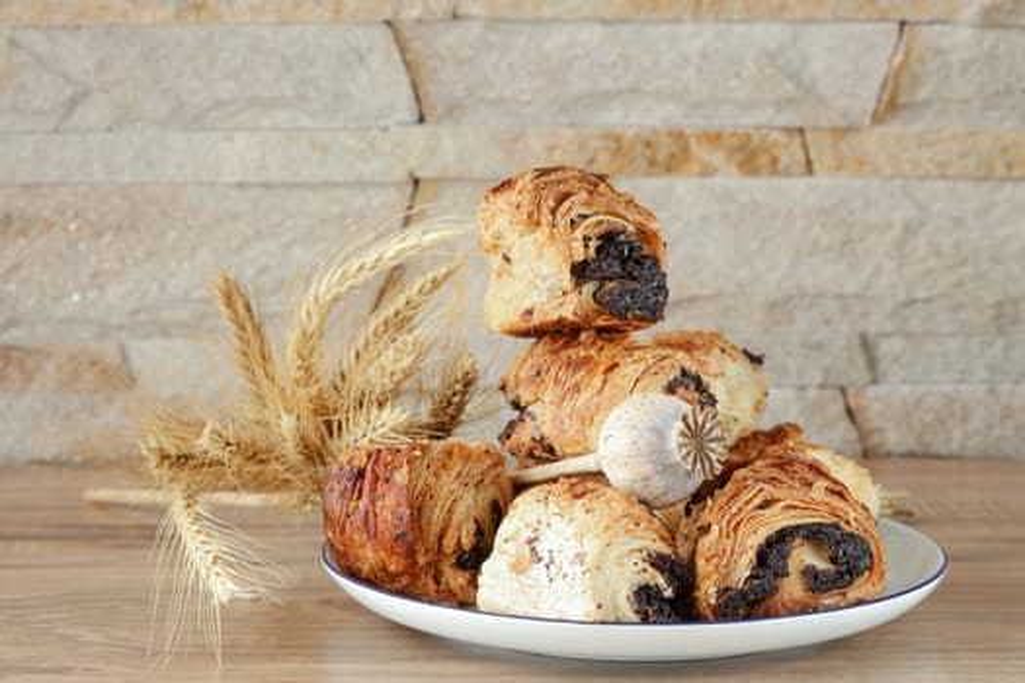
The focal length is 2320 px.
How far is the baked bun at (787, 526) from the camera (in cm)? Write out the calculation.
Edge pixels: (690, 556), (886, 556)
True size: about 7.4 cm
Size in pixels = 886 - 690 = 196 px
Depth = focal length * true size / size in pixels = 2320 * 7.4 / 196 = 87.6 cm
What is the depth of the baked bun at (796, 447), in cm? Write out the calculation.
Edge pixels: (727, 454), (881, 492)
True size: about 6.6 cm
Size in pixels = sqrt((881 - 727)^2 + (492 - 454)^2) = 159 px
Depth = focal length * true size / size in pixels = 2320 * 6.6 / 159 = 96.3 cm
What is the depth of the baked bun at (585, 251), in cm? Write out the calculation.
Edge pixels: (480, 247), (665, 247)
True size: about 7.4 cm
Size in pixels = 665 - 480 = 185 px
Depth = focal length * true size / size in pixels = 2320 * 7.4 / 185 = 92.8 cm
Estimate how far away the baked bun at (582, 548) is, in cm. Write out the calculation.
Edge pixels: (478, 574), (688, 573)
True size: about 7.9 cm
Size in pixels = sqrt((688 - 478)^2 + (574 - 573)^2) = 210 px
Depth = focal length * true size / size in pixels = 2320 * 7.9 / 210 = 87.3 cm
